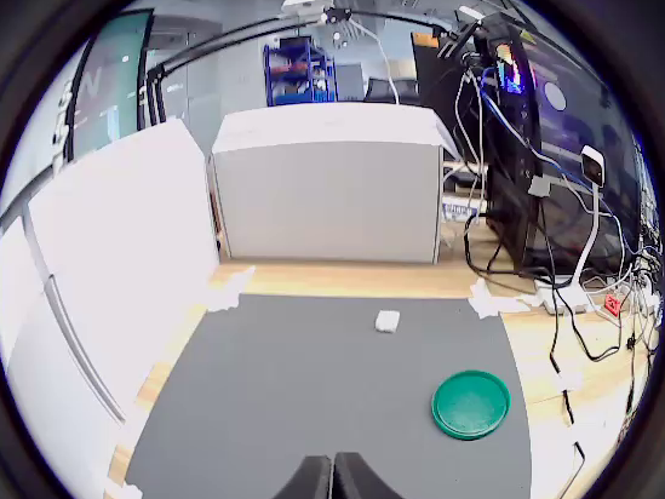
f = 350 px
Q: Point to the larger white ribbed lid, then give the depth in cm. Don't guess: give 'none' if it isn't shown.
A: none
